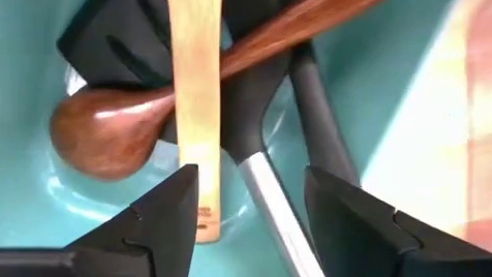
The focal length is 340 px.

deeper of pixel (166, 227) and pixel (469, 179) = Pixel (469, 179).
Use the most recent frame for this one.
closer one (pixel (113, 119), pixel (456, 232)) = Pixel (113, 119).
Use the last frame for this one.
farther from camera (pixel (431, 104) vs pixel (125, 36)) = Pixel (431, 104).
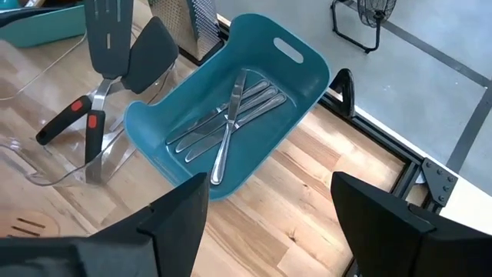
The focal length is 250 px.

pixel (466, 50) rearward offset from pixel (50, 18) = 120 cm.
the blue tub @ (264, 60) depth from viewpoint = 46 cm.
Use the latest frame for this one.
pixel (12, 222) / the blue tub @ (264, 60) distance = 48 cm.
